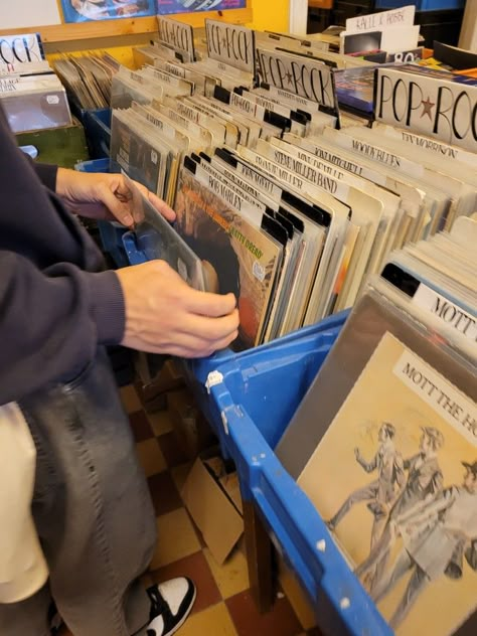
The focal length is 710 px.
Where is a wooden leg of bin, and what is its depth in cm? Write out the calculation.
Position in the image: (258, 559)
Endpoints: (250, 501), (265, 612)
Size in the image = √((265 − 250)² + (612 − 501)²) = 112 px
Physical size ≈ 20.9 cm
Distance from the camera = focal length × physical size ÷ size in the image = 710 × 20.9 ÷ 112 = 132.5 cm
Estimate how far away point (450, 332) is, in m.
0.886
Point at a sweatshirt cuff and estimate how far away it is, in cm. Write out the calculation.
Position in the image: (108, 306)
Endpoints: (103, 272), (113, 343)
Size in the image = √((113 − 103)² + (343 − 272)²) = 72 px
Physical size ≈ 9.3 cm
Distance from the camera = focal length × physical size ÷ size in the image = 710 × 9.3 ÷ 72 = 91.7 cm
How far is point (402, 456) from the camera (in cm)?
94.6
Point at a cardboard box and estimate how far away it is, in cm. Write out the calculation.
Position in the image: (213, 507)
Endpoints: (199, 458), (226, 557)
Size in the image = √((226 − 199)² + (557 − 458)²) = 103 px
Physical size ≈ 23.2 cm
Distance from the camera = focal length × physical size ÷ size in the image = 710 × 23.2 ÷ 103 = 159.9 cm
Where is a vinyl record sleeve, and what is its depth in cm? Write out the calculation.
Position in the image: (229, 253)
Endpoints: (183, 170), (258, 341)
Size in the image = √((258 − 183)² + (341 − 170)²) = 187 px
Physical size ≈ 30.8 cm
Distance from the camera = focal length × physical size ÷ size in the image = 710 × 30.8 ÷ 187 = 116.9 cm
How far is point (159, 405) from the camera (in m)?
2.009
